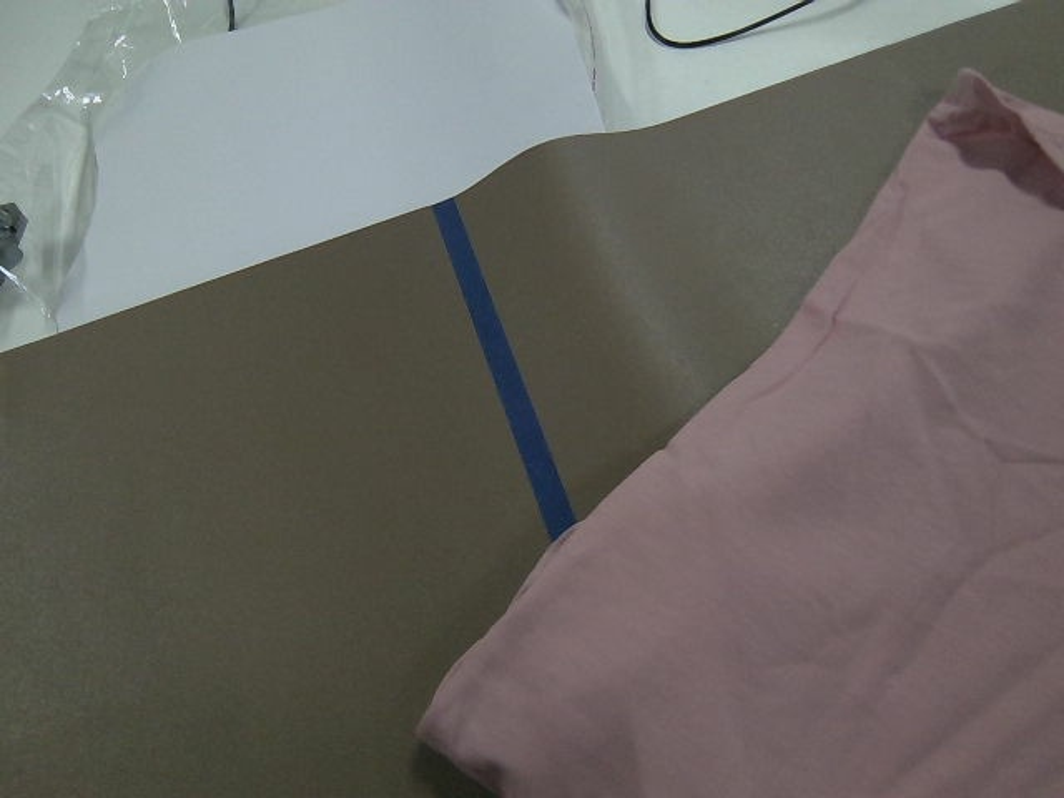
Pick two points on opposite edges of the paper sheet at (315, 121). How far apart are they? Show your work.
Physical size ~ 32.8 cm
Opposite edges: (99, 195), (572, 33)
Apparent size = sqrt((572 - 99)**2 + (195 - 33)**2) = 500 px
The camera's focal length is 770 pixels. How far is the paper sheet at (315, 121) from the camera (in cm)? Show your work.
Distance from the camera = focal length * physical size / apparent size = 770 * 32.8 / 500 = 50.5 cm
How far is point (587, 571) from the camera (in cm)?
24.4
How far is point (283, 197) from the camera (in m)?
0.480
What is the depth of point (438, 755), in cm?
22.6
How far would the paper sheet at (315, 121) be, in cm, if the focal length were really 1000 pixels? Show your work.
Distance from the camera = focal length * physical size / apparent size = 1000 * 32.8 / 500 = 65.6 cm
